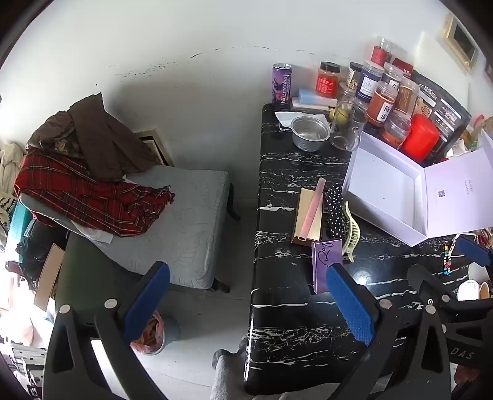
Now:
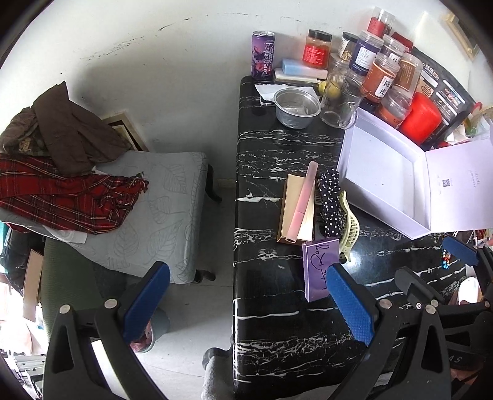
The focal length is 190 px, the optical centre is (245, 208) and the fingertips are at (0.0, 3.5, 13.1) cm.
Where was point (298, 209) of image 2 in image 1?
[309, 215]
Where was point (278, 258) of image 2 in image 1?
[292, 256]
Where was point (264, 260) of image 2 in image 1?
[280, 258]
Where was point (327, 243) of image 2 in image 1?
[331, 242]
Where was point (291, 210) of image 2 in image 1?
[303, 216]
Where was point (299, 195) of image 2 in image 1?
[310, 204]
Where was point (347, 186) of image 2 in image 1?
[350, 198]
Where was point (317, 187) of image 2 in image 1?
[324, 199]
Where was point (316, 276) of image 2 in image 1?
[323, 270]
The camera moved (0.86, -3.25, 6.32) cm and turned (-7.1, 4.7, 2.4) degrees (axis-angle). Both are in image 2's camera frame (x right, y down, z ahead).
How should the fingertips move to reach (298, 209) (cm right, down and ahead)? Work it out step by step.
Same point in image 1: (309, 215)
Lens distortion: small
Without the rotation = (309, 215) rotated by (7.1, -4.7, -2.4) degrees = (292, 189)
Shift in y = 189 - 209 = -20 px
Pixels from centre = 189 - 208 = -19 px
Depth = (focal length * move down - pixels from centre * move ahead) / shift = (190 * (-3.25) - (-19) * 6.32) / (-20) = (-617.5 - (-120.08)) / (-20) = -497.42 / (-20) = 24.9 cm
Right of the camera: about 7.1 cm
Down from the camera: about 0.3 cm
From the fingertips = (right, down, depth) - fingertips = (7.1, 0.3, 24.9) - (0.0, 3.5, 13.1) = (7.1, -3.2, 11.8) cm
If I closed now, would that point be between the fingertips? no
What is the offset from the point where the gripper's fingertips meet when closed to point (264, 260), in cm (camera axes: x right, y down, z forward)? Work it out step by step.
Same point in image 1: (280, 258)
Lens distortion: small
Without the rotation = (280, 258) rotated by (7.1, -4.7, -2.4) degrees = (265, 232)
Shift in y = 232 - 260 = -28 px
Pixels from centre = 232 - 208 = 24 px
Depth = (focal length * move down - pixels from centre * move ahead) / shift = (190 * (-3.25) - 24 * 6.32) / (-28) = (-617.5 - 151.68) / (-28) = -769.18 / (-28) = 27.5 cm
Right of the camera: about 2.8 cm
Down from the camera: about 7.9 cm
From the fingertips = (right, down, depth) - fingertips = (2.8, 7.9, 27.5) - (0.0, 3.5, 13.1) = (2.8, 4.4, 14.4) cm
If I closed now, would that point be between the fingertips? no
